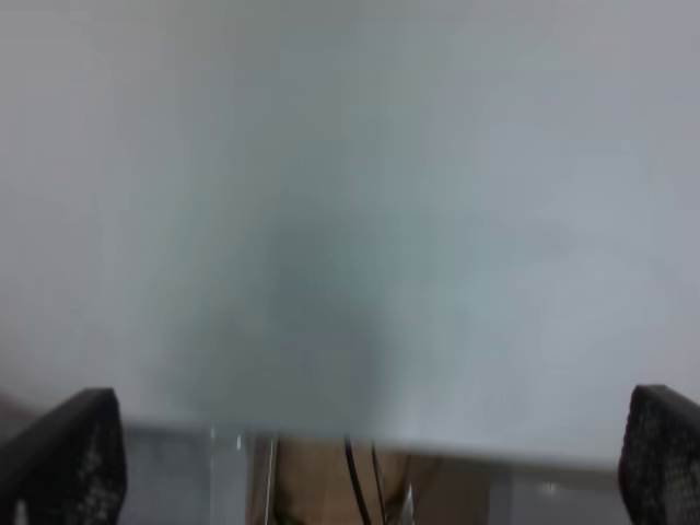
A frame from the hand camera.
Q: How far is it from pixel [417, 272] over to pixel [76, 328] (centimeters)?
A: My estimate is 12.3 centimetres.
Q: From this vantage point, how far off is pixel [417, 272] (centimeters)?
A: 22.6 centimetres or so.
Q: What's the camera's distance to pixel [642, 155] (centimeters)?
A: Roughly 20.7 centimetres from the viewpoint.
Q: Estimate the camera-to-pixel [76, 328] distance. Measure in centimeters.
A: 24.0 centimetres from the camera.
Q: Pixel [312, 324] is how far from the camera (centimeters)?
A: 23.5 centimetres.
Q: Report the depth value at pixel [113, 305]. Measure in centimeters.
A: Depth: 23.6 centimetres.
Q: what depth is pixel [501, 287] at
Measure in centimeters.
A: I'd estimate 22.6 centimetres.
